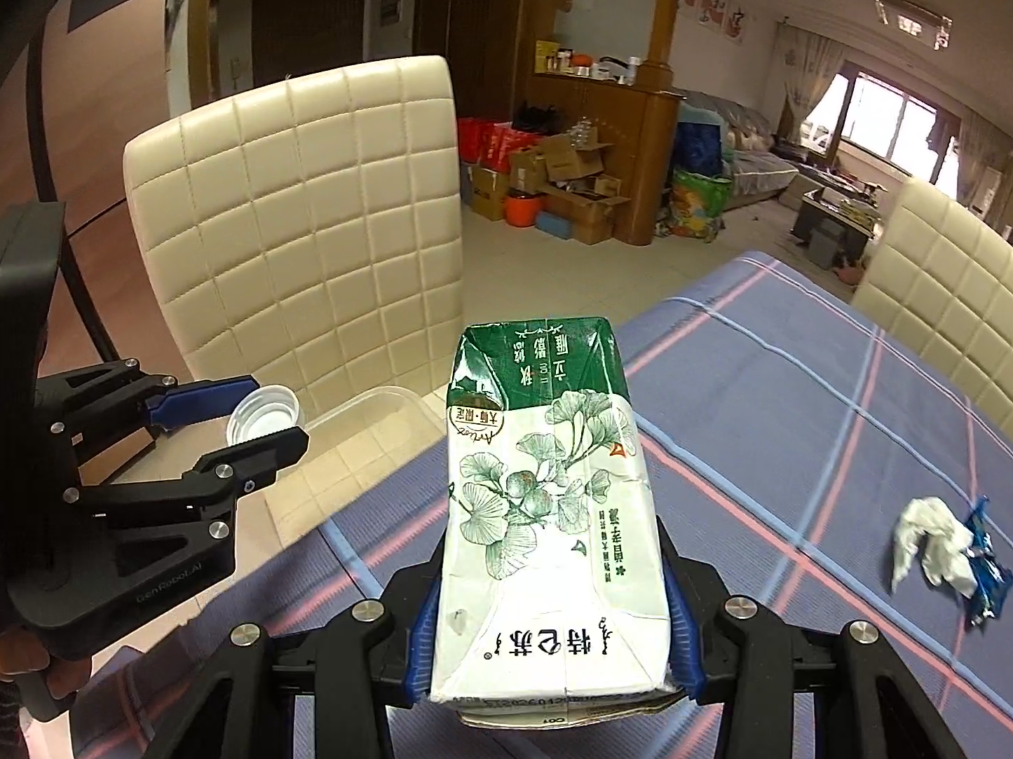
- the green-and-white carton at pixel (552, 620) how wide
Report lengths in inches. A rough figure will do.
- The real width of the green-and-white carton at pixel (552, 620) is roughly 2in.
